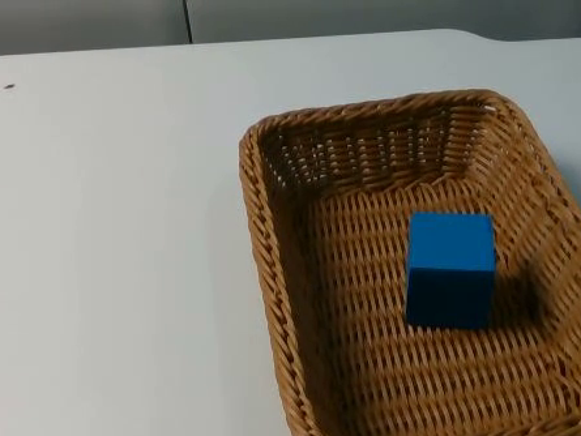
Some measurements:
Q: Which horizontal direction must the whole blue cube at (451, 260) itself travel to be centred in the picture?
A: Left.
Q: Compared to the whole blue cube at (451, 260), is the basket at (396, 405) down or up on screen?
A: Down.
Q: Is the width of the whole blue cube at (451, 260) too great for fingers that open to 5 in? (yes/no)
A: No.
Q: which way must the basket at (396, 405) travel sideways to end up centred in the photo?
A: Left.
